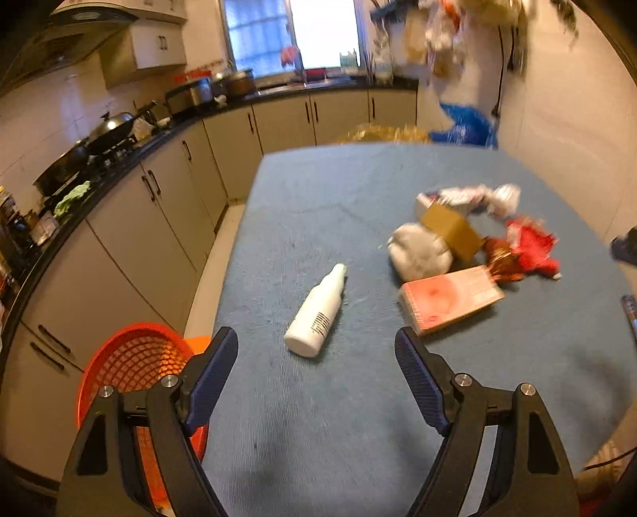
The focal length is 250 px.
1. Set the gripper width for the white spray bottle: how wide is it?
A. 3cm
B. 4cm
A. 3cm
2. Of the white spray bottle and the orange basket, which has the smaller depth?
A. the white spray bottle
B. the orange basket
A. the white spray bottle
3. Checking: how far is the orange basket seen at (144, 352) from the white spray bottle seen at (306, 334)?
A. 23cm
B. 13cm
A. 23cm
